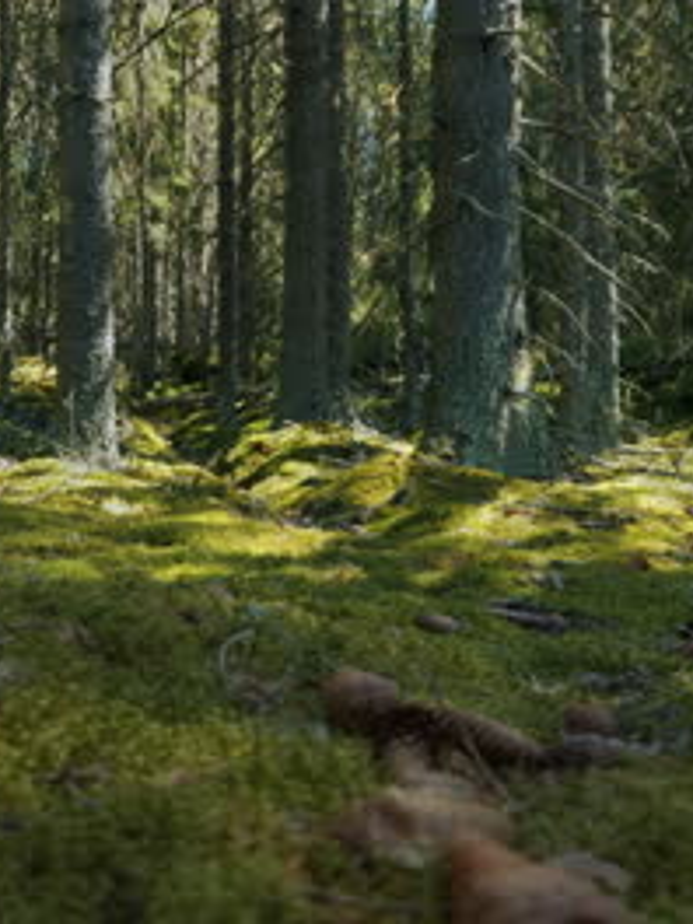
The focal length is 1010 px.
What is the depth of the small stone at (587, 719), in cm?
249.9
